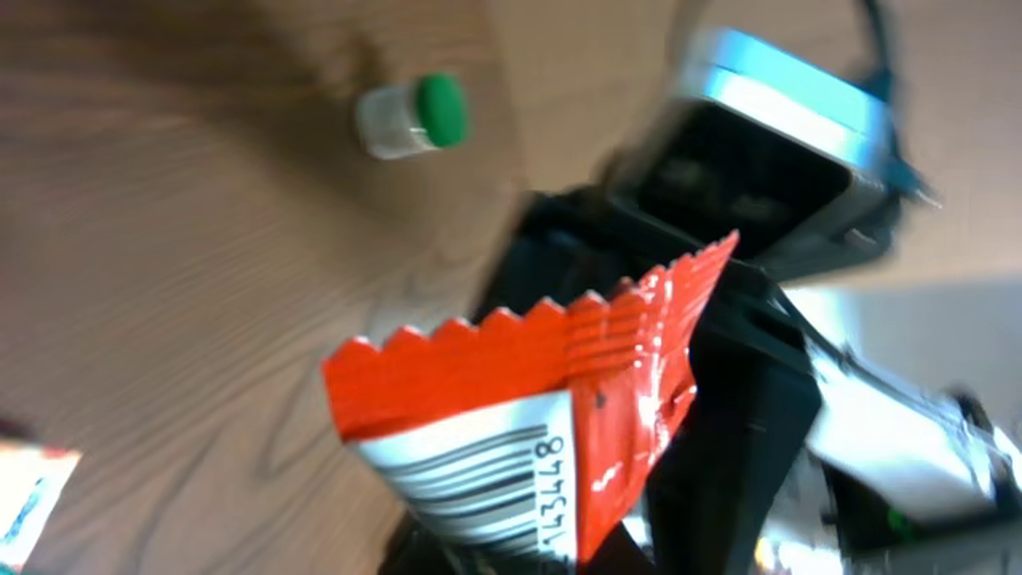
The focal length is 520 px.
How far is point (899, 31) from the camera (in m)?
0.70
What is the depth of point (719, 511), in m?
0.12
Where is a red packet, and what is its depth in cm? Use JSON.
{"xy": [508, 416], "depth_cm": 5.8}
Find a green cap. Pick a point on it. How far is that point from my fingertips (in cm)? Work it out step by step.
Where the fingertips would meet: at (509, 471), depth: about 9.5 cm
Green cap: at (441, 106), depth: about 47.3 cm
Forward = object depth - fingertip depth = 47.3 - 9.5 = 37.8 cm
Right of the fingertips: about -6.6 cm
Down from the fingertips: about -19.9 cm
Total distance = sqrt(forward^2 + right^2 + down^2) = sqrt(37.8^2 + (-6.6)^2 + (-19.9)^2) = 43.2 cm
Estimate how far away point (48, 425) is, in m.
0.24
